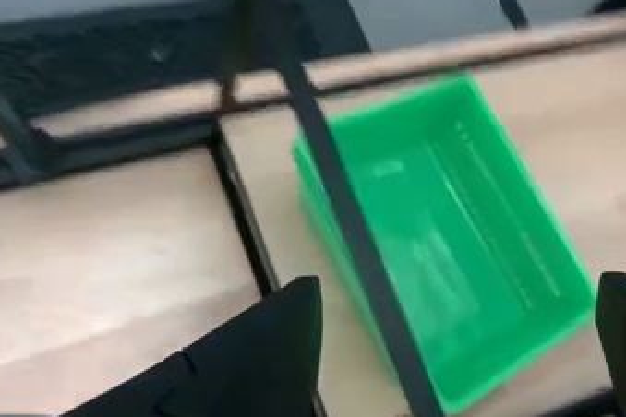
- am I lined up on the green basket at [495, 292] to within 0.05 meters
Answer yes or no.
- no
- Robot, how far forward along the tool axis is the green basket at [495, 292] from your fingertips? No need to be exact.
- around 23 centimeters
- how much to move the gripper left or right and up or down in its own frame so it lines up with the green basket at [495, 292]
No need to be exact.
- right: 4 centimeters / down: 12 centimeters
